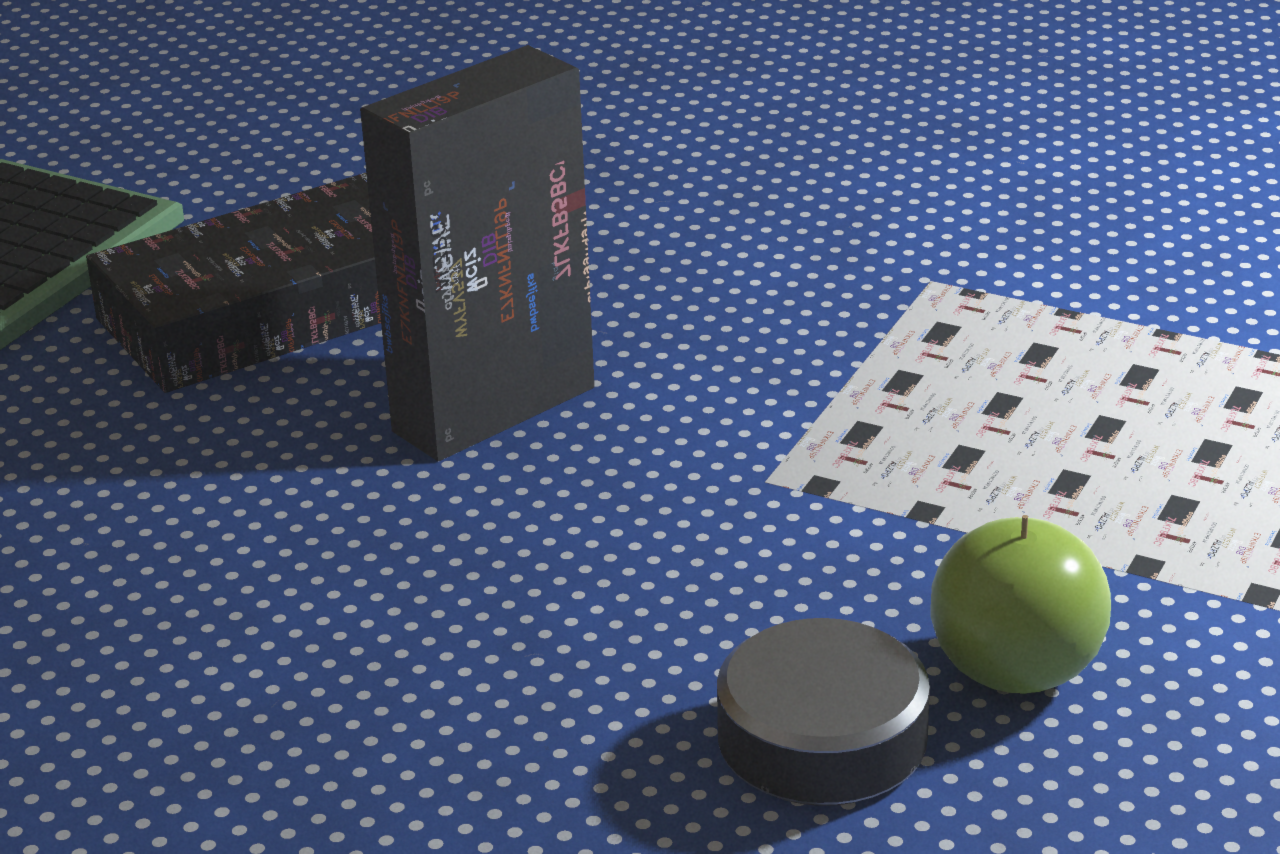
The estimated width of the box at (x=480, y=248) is 10.6 centimetres.
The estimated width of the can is 8.3 centimetres.
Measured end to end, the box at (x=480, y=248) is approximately 17.9 centimetres.
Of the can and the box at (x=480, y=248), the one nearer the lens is the can.
